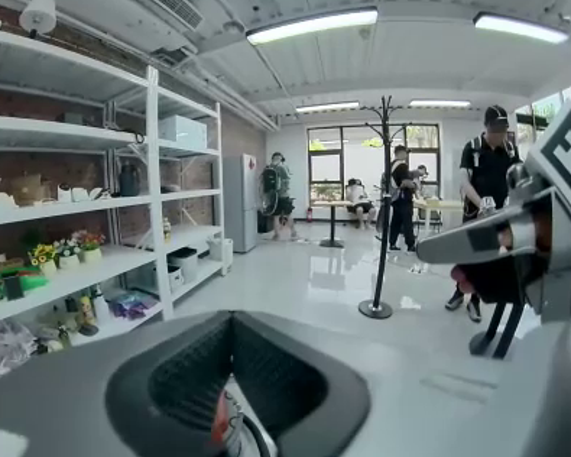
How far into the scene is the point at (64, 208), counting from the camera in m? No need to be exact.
About 0.7 m

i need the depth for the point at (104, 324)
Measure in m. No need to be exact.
About 1.0 m

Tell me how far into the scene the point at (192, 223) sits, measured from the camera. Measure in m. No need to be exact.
About 2.4 m

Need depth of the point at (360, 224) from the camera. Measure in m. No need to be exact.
About 5.1 m

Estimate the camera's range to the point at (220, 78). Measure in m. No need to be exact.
About 2.4 m

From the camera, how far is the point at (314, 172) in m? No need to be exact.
About 5.8 m

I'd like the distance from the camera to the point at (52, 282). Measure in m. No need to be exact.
About 0.7 m

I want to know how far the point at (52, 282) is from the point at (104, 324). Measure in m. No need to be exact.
About 0.5 m

